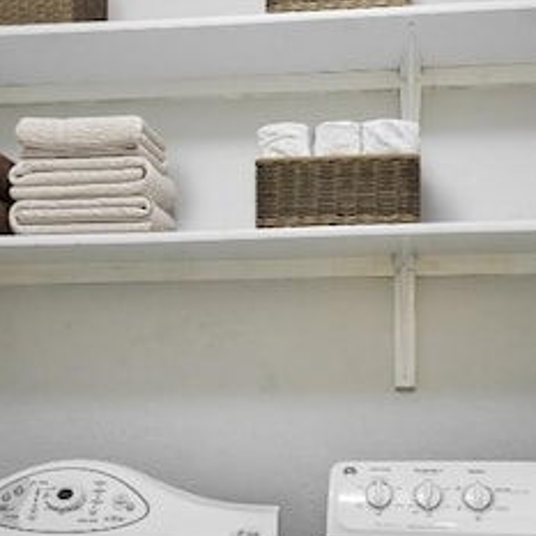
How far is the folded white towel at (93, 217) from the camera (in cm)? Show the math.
Edge pixels: (8, 220), (171, 216)
True size ≈ 33.0 cm
Size in the image = √((171 − 8)² + (220 − 216)²) = 163 px
Focal length ≈ 760 px
Depth = focal length × true size / size in the image = 760 × 33.0 / 163 = 153.9 cm
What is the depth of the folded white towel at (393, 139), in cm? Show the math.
Edge pixels: (360, 137), (419, 137)
True size ≈ 11.7 cm
Size in the image = 419 − 360 = 59 px
Depth = focal length × true size / size in the image = 760 × 11.7 / 59 = 150.7 cm
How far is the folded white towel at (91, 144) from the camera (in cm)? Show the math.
Edge pixels: (14, 132), (163, 143)
True size ≈ 29.8 cm
Size in the image = √((163 − 14)² + (143 − 132)²) = 149 px
Depth = focal length × true size / size in the image = 760 × 29.8 / 149 = 152.0 cm
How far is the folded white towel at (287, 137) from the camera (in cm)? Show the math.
Edge pixels: (256, 139), (311, 139)
True size ≈ 10.9 cm
Size in the image = 311 − 256 = 55 px
Depth = focal length × true size / size in the image = 760 × 10.9 / 55 = 150.6 cm
